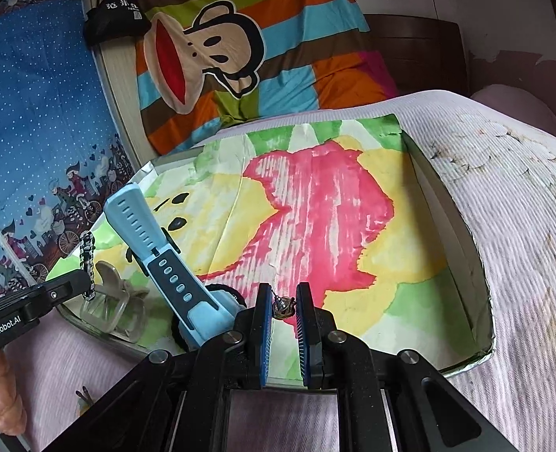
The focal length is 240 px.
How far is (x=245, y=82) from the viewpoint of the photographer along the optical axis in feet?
3.549

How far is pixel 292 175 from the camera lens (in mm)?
249

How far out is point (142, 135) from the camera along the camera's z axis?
1.129 metres

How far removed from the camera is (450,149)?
0.661 feet

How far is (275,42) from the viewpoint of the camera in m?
1.003

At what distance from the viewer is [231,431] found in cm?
8.9

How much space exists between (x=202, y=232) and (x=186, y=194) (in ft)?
0.261

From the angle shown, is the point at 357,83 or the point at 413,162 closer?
the point at 413,162

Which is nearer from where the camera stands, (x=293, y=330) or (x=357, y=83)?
(x=293, y=330)

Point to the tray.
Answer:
(486, 278)

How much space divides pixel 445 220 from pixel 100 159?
1.143 m

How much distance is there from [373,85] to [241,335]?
1159mm

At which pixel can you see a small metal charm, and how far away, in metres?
[283, 305], 0.112 metres

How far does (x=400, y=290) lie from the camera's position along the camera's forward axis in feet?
0.458

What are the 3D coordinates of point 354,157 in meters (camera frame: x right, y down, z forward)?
(0.079, -0.072, 0.236)

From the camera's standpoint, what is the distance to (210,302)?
11.2cm

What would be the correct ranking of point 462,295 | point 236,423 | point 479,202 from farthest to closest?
point 479,202
point 462,295
point 236,423

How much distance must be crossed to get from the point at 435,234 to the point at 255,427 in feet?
0.584

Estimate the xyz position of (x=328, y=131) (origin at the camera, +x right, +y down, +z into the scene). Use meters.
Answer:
(0.057, -0.107, 0.254)
